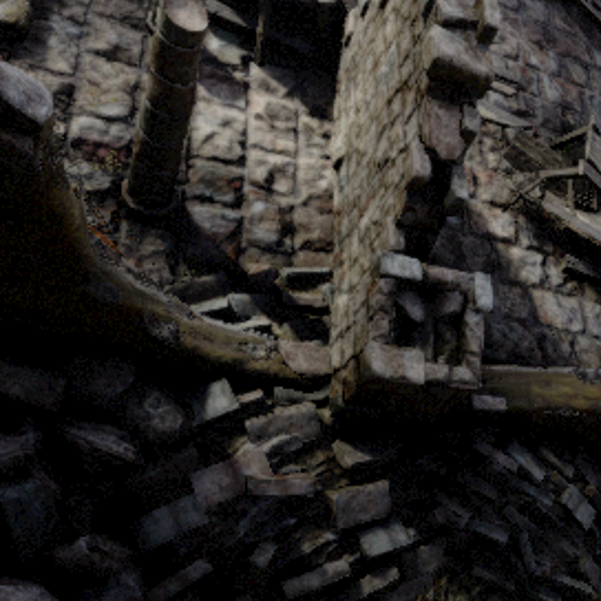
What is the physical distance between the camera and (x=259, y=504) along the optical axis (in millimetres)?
8303

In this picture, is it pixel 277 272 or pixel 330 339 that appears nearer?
pixel 330 339

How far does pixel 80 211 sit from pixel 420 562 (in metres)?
5.90

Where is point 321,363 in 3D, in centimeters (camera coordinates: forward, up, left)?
(928, -85, -31)

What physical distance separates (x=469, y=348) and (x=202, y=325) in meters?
3.21

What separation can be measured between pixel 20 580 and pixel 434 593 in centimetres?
492

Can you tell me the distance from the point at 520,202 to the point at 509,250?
4.27 feet

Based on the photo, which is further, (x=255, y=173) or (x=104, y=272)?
(x=255, y=173)

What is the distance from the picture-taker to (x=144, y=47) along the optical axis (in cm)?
1273

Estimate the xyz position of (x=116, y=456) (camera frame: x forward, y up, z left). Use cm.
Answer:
(811, -175, 196)

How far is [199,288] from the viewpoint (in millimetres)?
10371

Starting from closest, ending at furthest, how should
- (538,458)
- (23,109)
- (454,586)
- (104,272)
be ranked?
(23,109) → (104,272) → (454,586) → (538,458)

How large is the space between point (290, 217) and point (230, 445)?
4427mm

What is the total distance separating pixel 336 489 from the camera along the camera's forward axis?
340 inches

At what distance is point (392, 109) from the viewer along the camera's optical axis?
392 inches

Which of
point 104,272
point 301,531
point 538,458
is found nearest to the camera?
point 104,272

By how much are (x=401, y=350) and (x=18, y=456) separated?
13.5 feet

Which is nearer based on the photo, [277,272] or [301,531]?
[301,531]

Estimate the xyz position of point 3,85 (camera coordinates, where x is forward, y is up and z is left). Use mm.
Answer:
(5856, 1453, 2015)

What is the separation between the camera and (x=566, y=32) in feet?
56.3

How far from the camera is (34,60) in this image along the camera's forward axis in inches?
471

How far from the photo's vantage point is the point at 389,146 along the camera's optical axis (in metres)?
9.80

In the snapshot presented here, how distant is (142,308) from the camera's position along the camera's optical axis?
8047 mm
